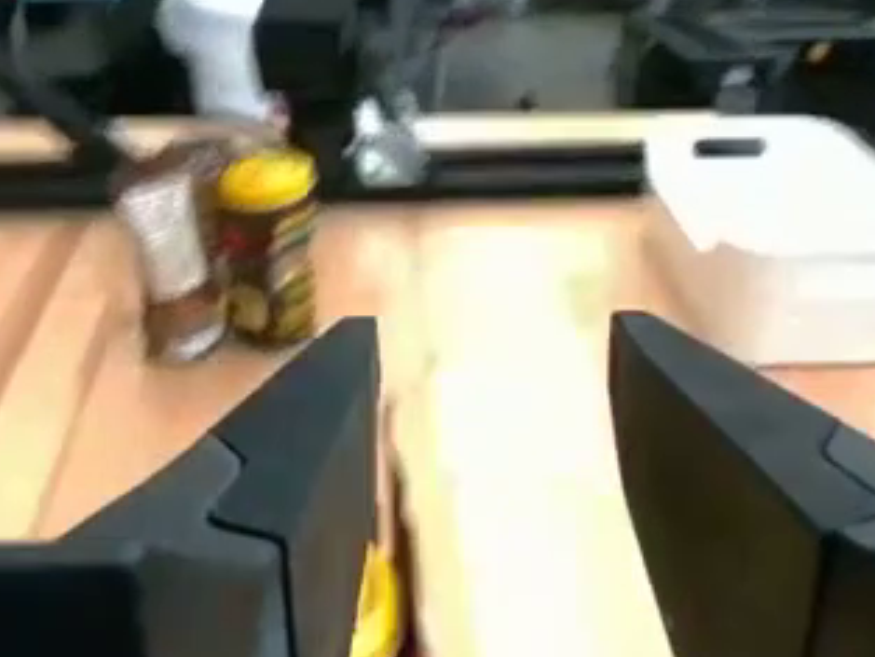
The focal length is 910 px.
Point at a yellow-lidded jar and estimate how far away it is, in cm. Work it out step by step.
Position in the image: (269, 180)
Edges: (266, 152), (266, 342)
Size in the image = 342 - 152 = 190 px
Real size ≈ 10.9 cm
Distance = focal length · real size / size in the image = 910 · 10.9 / 190 = 52.2 cm
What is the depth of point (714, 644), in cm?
7.7
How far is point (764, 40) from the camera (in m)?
2.344
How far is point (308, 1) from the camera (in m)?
0.613
